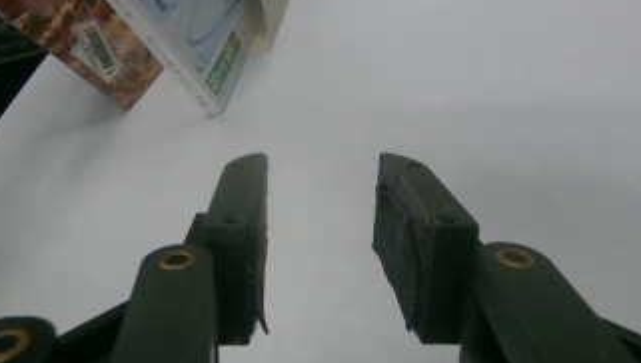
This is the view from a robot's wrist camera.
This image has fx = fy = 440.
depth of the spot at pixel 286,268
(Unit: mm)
205 millimetres.
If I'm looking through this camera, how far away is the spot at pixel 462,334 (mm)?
78 millimetres.
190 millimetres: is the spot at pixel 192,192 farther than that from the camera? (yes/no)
Yes.
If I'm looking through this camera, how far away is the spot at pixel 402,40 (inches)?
9.9 inches.
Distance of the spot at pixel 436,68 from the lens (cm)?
23.1 centimetres.
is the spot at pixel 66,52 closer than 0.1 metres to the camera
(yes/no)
No.
